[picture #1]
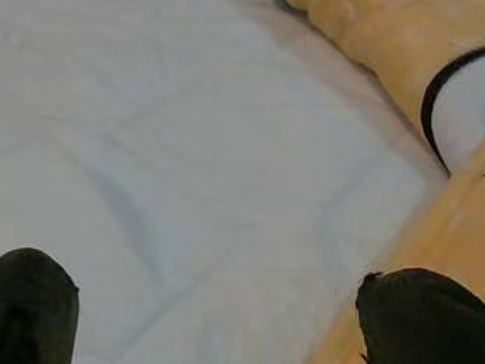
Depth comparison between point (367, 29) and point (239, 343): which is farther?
Point (367, 29).
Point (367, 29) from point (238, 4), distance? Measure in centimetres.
10 cm.
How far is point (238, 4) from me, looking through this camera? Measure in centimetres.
40 cm.
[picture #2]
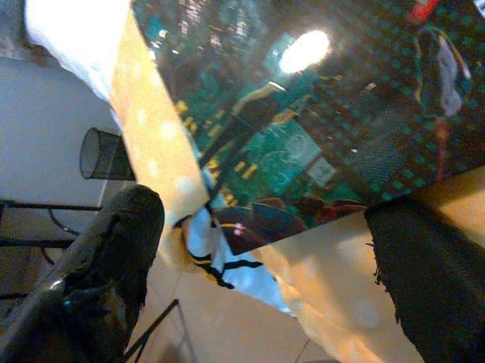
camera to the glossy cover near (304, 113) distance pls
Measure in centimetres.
10 cm.
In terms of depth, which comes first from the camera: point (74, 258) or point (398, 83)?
Point (74, 258).
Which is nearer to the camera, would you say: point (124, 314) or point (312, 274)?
Point (124, 314).
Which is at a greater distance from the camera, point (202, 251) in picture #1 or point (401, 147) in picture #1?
Point (401, 147) in picture #1.
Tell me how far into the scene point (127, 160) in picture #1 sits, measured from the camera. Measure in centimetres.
29 cm.
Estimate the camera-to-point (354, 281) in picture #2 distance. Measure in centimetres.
11 cm.
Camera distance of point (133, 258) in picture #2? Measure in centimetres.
7 cm.
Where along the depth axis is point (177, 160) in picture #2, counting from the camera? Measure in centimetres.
15 cm.
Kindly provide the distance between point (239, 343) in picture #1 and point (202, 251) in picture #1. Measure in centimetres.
5 cm.
